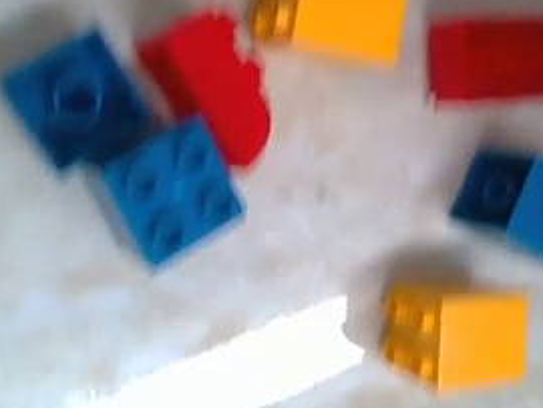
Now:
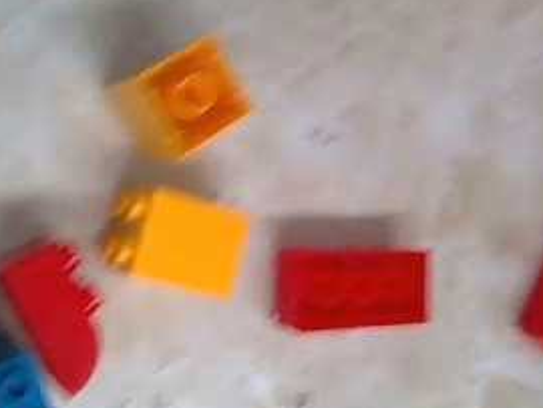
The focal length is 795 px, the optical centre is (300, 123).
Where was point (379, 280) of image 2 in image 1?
[542, 48]
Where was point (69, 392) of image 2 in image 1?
[241, 168]
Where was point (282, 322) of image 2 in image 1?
[441, 100]
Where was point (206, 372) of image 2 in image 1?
[367, 158]
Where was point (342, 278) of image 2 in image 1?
[506, 45]
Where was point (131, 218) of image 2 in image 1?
out of view
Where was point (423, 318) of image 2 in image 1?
out of view
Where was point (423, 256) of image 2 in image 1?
out of view
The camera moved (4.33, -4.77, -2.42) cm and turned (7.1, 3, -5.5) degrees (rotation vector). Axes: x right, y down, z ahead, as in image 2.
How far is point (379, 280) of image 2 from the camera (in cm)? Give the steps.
Same point in image 1: (542, 48)
Lens distortion: small
Corrected for the turn = (542, 48) rotated by (-7.1, -3, 5.5) degrees = (498, 168)
Disparity in x = 498 − 379 = 119 px
Pixels from centre = 498 − 300 = 198 px
Depth = (focal length × move right − pixels from centre × move ahead) ÷ disparity = (795 × 4.33 − 198 × (-2.42)) ÷ 119 = (3442.35 − (-479.16)) ÷ 119 = 3921.51 ÷ 119 = 33.0 cm
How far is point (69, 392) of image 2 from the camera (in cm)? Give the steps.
Same point in image 1: (241, 168)
Lens distortion: small
Corrected for the turn = (241, 168) rotated by (-7.1, -3, 5.5) degrees = (189, 260)
Disparity in y = 260 − 392 = -132 px
Pixels from centre = 260 − 123 = 137 px
Depth = (focal length × move down − pixels from centre × move ahead) ÷ disparity = (795 × (-4.77) − 137 × (-2.42)) ÷ (-132) = (-3792.15 − (-331.54)) ÷ (-132) = -3460.61 ÷ (-132) = 26.2 cm
